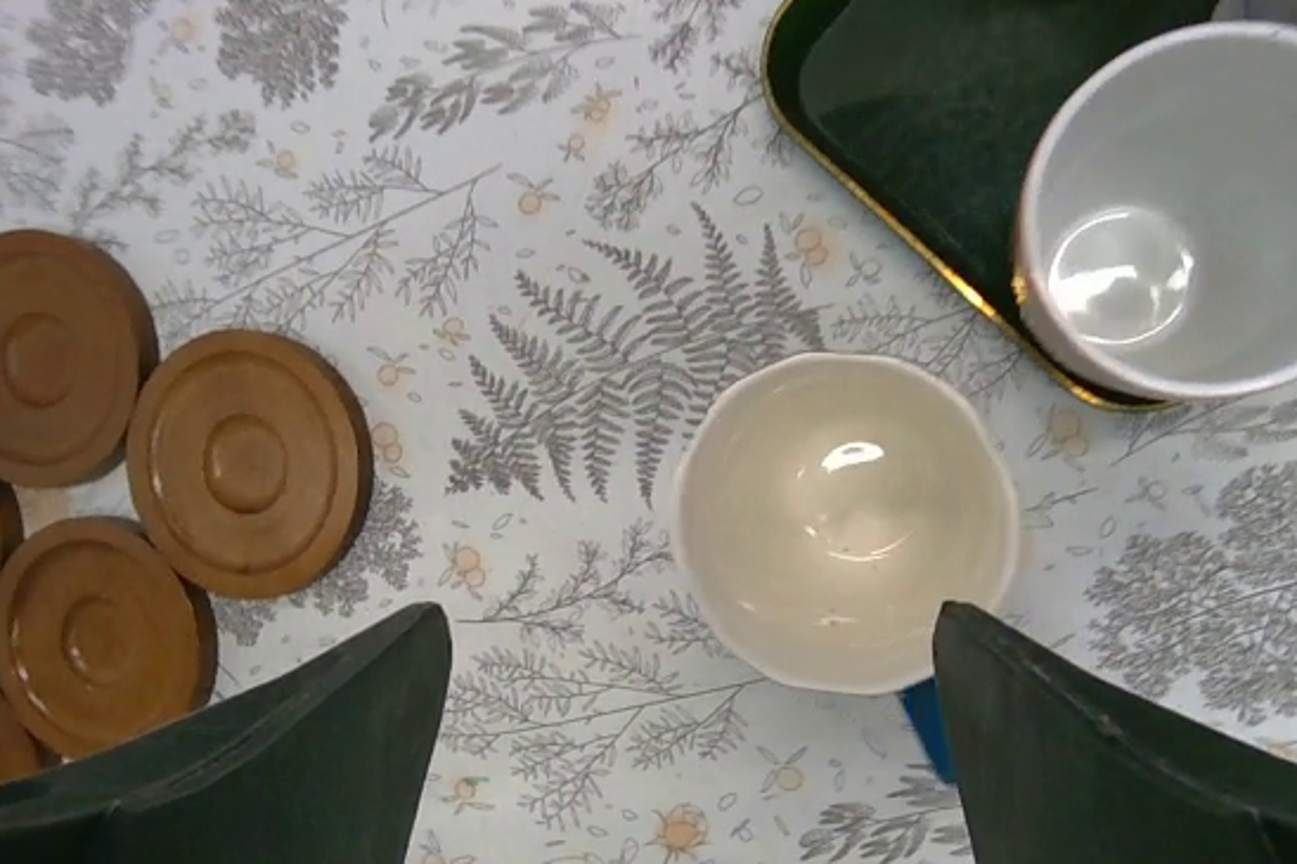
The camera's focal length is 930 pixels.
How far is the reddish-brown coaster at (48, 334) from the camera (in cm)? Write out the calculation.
Real size ≈ 10.6 cm
Edge pixels: (48, 233), (48, 486)
Size in the image = 486 - 233 = 253 px
Distance from the camera = focal length × real size / size in the image = 930 × 10.6 / 253 = 39.0 cm
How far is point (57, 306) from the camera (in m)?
0.39
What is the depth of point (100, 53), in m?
0.39
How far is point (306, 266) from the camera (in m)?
0.37
